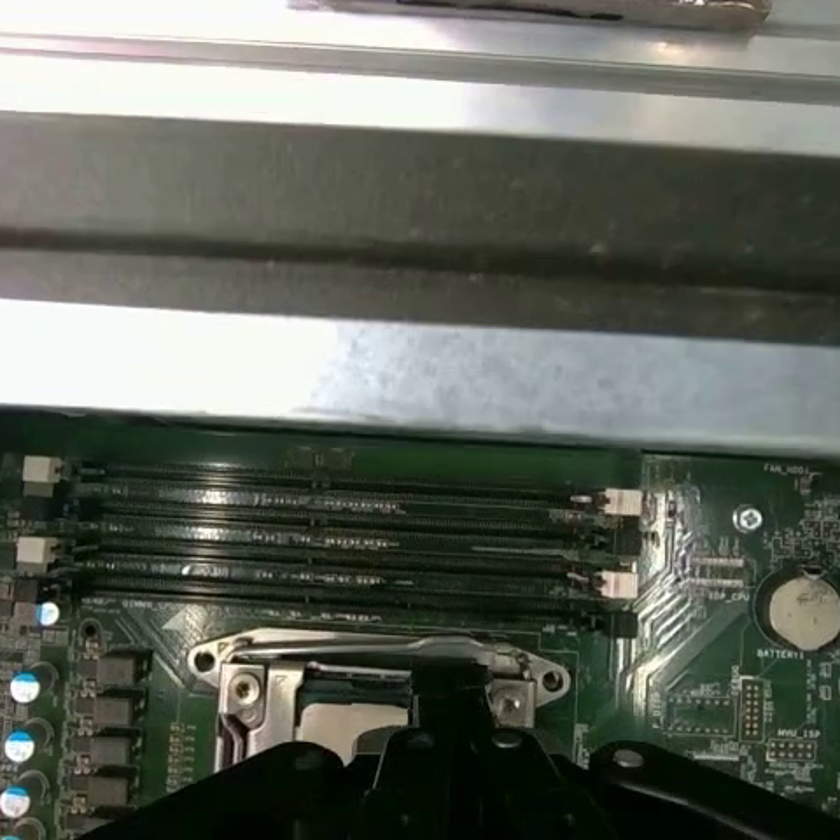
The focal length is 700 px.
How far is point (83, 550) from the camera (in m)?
0.18
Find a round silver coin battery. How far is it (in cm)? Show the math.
Position in the image: (804, 613)
Endpoints: (781, 587), (833, 639)
Size in pixels = √((833 − 781)² + (639 − 587)²) = 74 px
True size ≈ 1.9 cm
Depth = focal length × true size / size in pixels = 700 × 1.9 / 74 = 18.0 cm
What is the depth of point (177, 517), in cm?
18.9
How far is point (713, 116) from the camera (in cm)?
22.7
